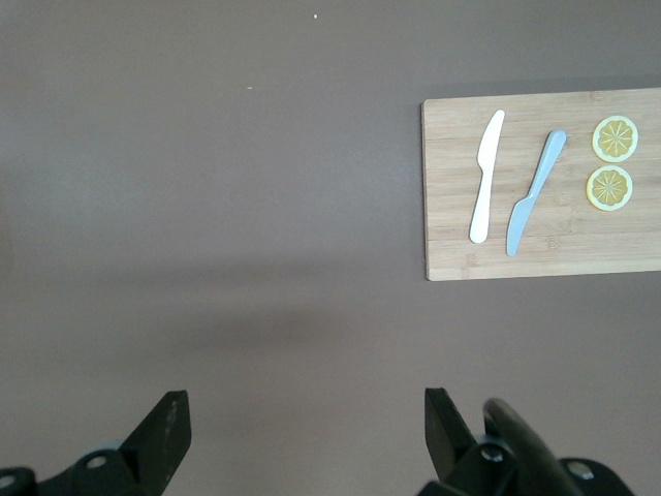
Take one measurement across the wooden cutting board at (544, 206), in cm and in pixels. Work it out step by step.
Actual span ≈ 23.6 cm
Edge pixels: (539, 94), (548, 275)
Span in pixels = √((548 − 539)² + (275 − 94)²) = 181 px
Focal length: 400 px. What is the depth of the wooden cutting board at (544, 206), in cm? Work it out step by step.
Distance from the camera = focal length × actual span / span in pixels = 400 × 23.6 / 181 = 52.2 cm
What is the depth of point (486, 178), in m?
0.519
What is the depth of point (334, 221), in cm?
54.5
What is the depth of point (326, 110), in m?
0.531
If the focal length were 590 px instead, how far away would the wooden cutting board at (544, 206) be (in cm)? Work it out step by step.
Distance from the camera = focal length × actual span / span in pixels = 590 × 23.6 / 181 = 76.9 cm
